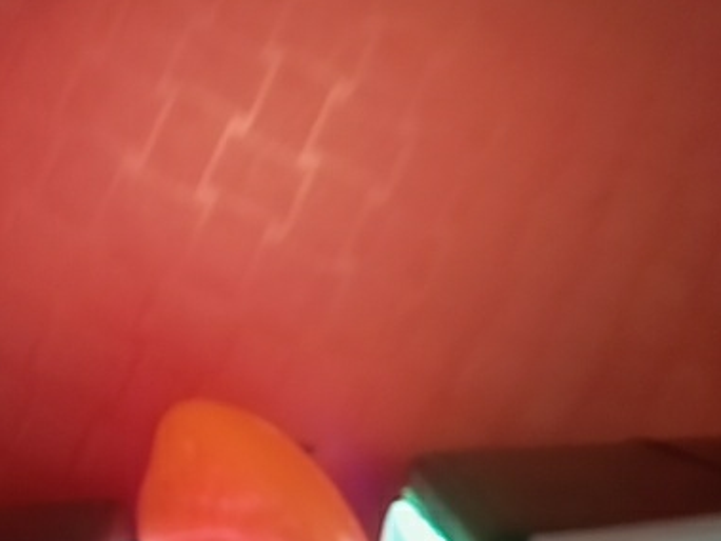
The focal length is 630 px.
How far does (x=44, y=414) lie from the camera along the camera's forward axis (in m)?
0.060

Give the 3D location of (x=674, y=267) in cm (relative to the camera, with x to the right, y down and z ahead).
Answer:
(3.8, 0.0, 8.0)

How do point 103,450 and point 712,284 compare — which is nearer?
point 103,450

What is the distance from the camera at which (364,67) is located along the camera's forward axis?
70 millimetres

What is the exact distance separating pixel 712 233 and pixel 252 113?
0.190 feet

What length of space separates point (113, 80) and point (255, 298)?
2.7 cm

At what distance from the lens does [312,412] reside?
0.067 metres

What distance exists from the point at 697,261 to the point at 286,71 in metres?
0.055

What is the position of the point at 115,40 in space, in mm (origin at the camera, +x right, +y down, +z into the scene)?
(-25, -24, 63)

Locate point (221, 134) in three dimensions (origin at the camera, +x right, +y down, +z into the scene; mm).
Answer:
(-14, -14, 66)

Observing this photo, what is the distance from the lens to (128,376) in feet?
0.204

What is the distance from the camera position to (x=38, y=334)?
60 millimetres

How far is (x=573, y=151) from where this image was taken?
77 millimetres

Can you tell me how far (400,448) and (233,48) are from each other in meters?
0.047

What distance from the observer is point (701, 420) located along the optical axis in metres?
0.081

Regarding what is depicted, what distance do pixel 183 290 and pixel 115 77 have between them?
23mm

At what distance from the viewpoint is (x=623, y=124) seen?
0.079 m

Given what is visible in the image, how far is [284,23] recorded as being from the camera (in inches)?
2.68
